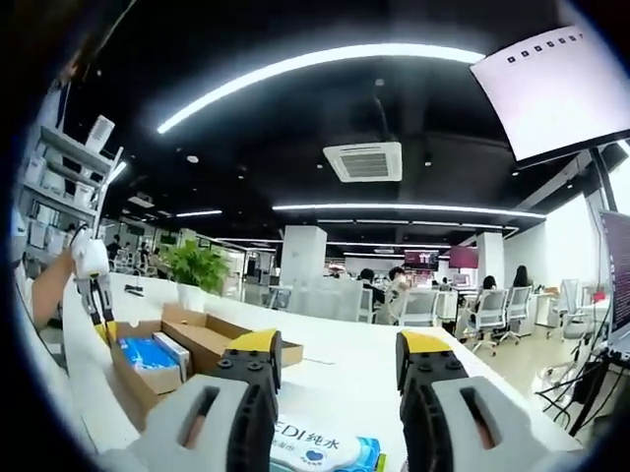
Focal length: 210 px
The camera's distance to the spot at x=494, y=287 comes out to 6.9ft.
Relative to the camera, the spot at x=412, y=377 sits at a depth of 0.2ft.
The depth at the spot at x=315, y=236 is 17.0ft.
